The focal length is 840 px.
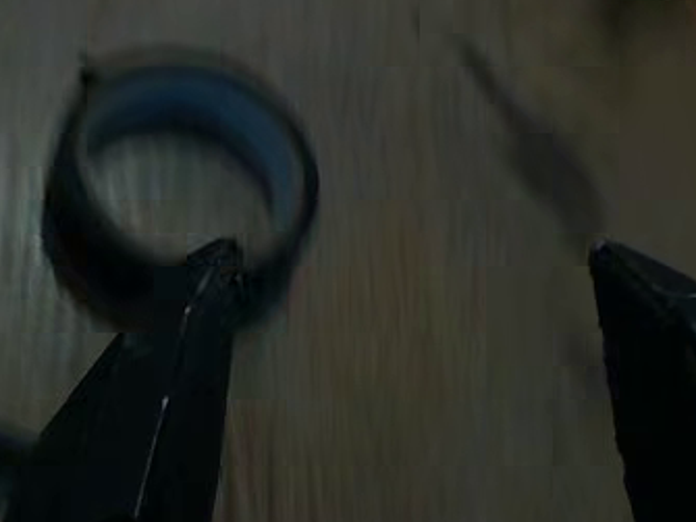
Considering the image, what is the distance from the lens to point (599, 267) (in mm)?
108

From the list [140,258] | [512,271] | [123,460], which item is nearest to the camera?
[123,460]

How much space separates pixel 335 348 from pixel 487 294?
39 millimetres

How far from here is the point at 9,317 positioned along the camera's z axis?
0.438ft

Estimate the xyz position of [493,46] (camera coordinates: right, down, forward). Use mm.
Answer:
(39, -57, 218)

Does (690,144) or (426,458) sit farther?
(690,144)

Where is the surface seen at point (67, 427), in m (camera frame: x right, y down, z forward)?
(-0.026, 0.015, 0.079)

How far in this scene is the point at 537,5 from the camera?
23.5 cm

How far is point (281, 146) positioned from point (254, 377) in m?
0.044

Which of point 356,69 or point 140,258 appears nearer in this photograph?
point 140,258

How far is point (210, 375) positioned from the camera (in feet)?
0.316

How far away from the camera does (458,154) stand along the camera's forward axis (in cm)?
19.3

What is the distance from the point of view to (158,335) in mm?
88

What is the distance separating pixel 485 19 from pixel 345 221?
0.087m

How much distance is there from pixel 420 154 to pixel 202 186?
0.183 ft

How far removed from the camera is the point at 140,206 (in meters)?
0.147

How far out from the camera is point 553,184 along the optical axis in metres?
0.202

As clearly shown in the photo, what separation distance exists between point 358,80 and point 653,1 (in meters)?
0.129

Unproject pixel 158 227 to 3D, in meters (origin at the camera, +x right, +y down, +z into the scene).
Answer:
(-0.033, -0.006, 0.147)

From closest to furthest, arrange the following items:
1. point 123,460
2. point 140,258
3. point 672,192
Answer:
point 123,460 → point 140,258 → point 672,192

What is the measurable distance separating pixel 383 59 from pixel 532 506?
10.5cm

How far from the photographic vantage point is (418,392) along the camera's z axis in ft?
0.521

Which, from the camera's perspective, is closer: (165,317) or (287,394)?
(165,317)
